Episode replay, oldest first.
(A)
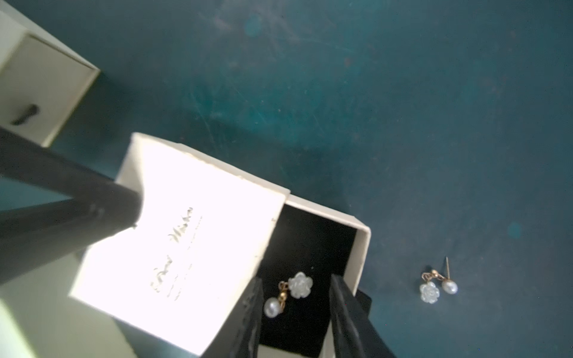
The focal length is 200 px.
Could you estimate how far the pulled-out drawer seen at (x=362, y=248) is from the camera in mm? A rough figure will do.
104 millimeters
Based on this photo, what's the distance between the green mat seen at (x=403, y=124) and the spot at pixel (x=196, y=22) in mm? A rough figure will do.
153 millimeters
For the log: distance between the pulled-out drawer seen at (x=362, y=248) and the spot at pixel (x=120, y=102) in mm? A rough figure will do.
173 millimeters
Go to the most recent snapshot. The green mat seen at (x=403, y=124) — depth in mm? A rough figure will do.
134 millimeters
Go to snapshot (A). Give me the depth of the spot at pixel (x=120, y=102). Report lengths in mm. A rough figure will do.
134 millimeters
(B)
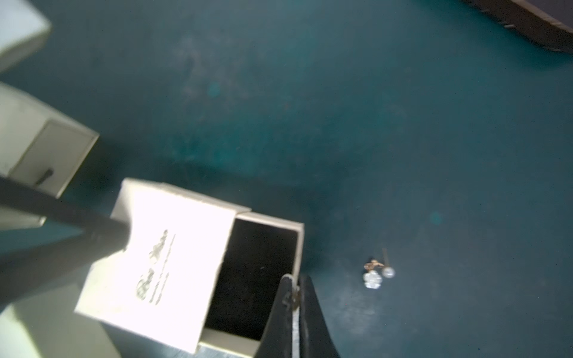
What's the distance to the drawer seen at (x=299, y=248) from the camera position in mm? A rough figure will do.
125 millimeters
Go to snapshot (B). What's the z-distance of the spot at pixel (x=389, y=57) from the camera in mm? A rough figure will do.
185 millimeters
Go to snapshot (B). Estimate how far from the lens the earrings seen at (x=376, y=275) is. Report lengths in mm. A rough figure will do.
154 millimeters
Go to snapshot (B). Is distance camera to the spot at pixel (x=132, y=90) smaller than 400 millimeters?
yes
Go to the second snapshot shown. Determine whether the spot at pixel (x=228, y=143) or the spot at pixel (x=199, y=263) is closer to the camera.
the spot at pixel (x=199, y=263)
